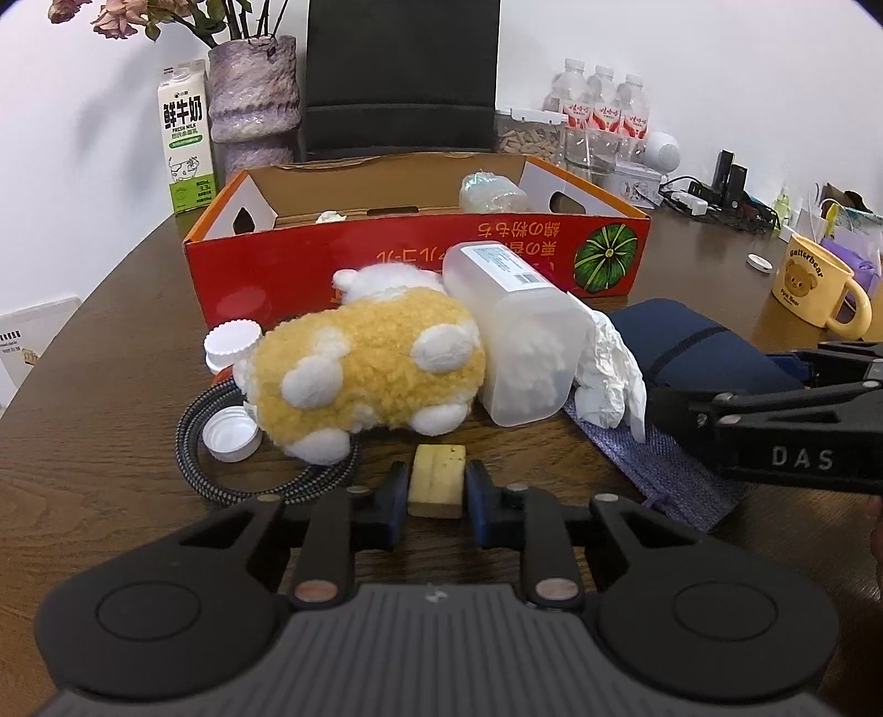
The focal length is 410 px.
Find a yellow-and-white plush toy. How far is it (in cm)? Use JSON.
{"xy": [397, 357], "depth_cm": 15.4}
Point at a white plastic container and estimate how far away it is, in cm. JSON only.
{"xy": [531, 327], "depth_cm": 17.3}
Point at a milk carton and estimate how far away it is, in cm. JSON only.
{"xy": [182, 90], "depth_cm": 39.4}
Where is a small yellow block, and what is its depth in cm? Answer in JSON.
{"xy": [436, 471], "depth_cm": 15.8}
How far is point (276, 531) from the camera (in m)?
0.084
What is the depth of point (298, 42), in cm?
45.5
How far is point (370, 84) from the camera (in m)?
0.443
